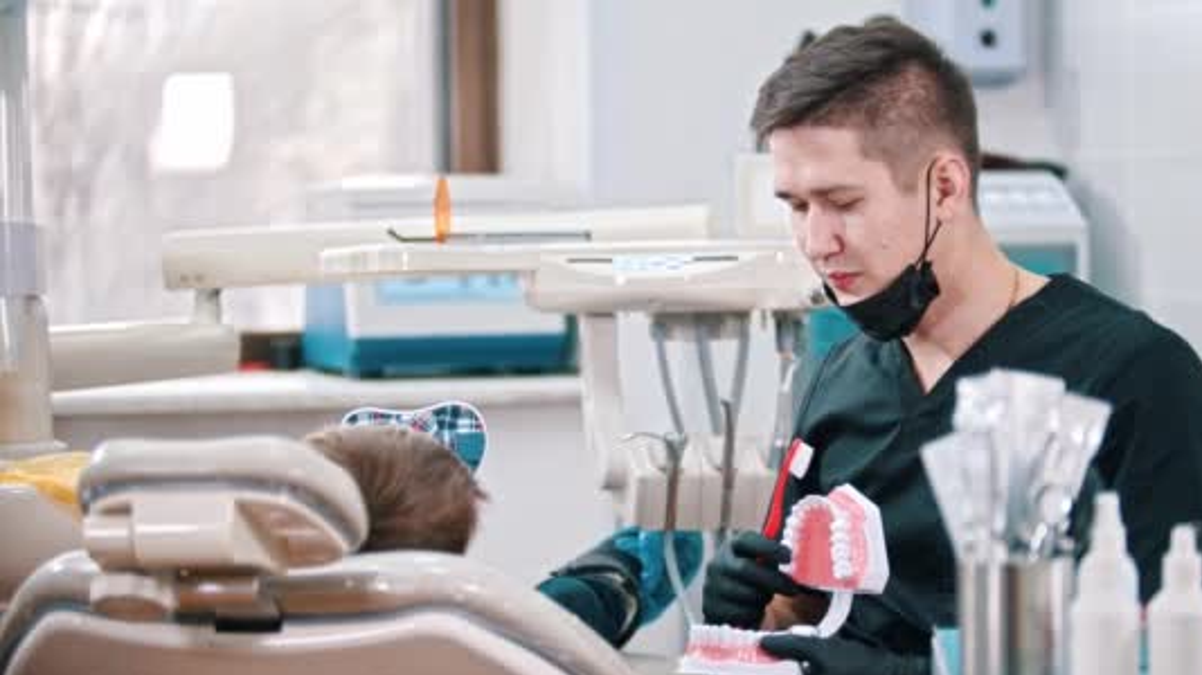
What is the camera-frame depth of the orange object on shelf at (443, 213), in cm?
400.3
